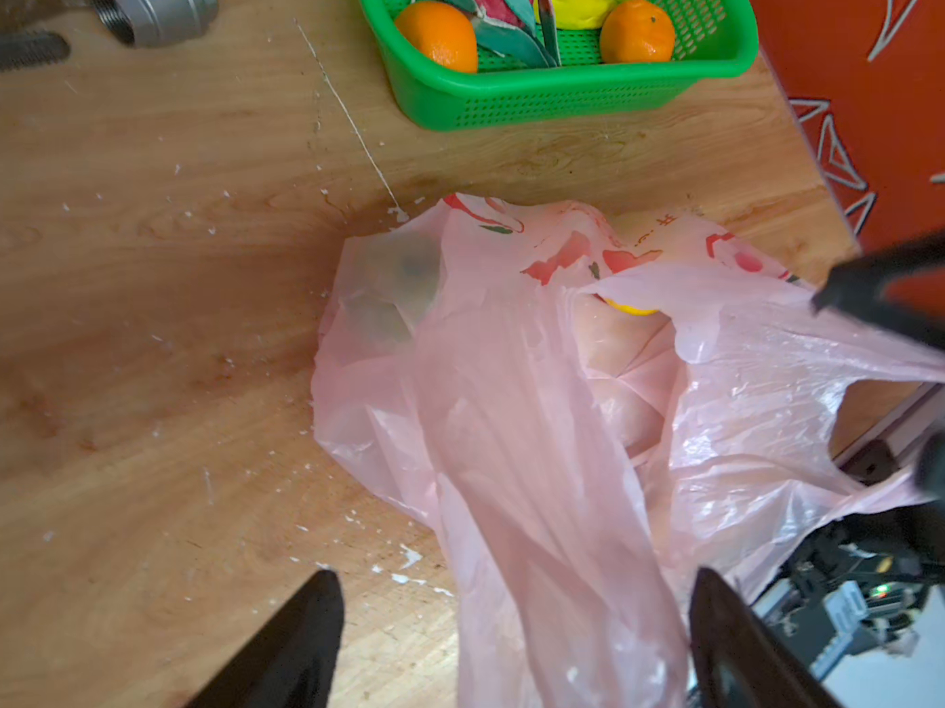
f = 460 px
### Estimate the distance from the camera to the orange at pixel <431, 24>. In meters, please.
0.337

### In the picture from the camera on the wrist, what's the up/down difference between the orange at pixel <431, 24> and the gripper's direction line, in meters? Positive means up.
0.128

### Figure out whether the orange at pixel <431, 24> lies left or right of the hand.
left

